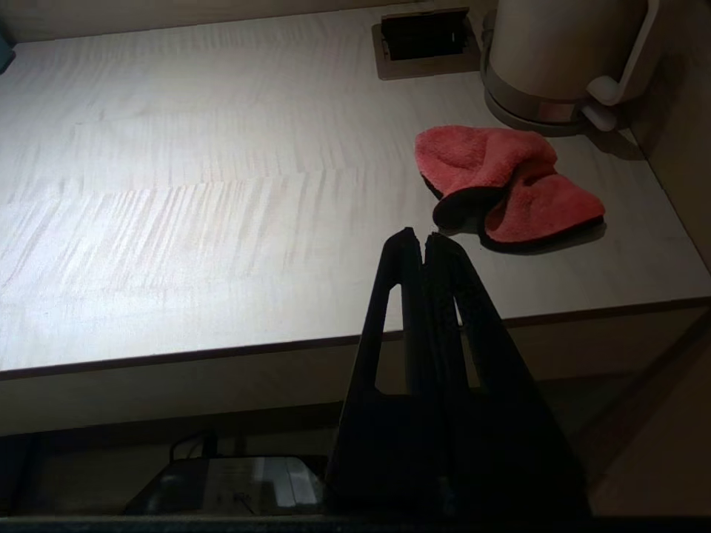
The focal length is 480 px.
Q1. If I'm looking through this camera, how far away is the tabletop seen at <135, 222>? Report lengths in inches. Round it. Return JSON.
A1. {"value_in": 20}

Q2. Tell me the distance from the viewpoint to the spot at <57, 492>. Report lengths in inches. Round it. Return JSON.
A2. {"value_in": 43}

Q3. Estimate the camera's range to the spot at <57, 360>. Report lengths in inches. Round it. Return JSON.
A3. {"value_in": 17}

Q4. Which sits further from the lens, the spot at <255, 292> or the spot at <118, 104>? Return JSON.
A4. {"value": "spot at <118, 104>"}

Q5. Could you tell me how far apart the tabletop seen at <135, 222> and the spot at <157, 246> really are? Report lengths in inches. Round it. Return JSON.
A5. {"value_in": 2}

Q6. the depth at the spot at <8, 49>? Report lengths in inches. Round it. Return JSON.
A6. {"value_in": 27}

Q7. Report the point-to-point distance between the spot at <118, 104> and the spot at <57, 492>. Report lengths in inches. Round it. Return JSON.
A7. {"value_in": 36}

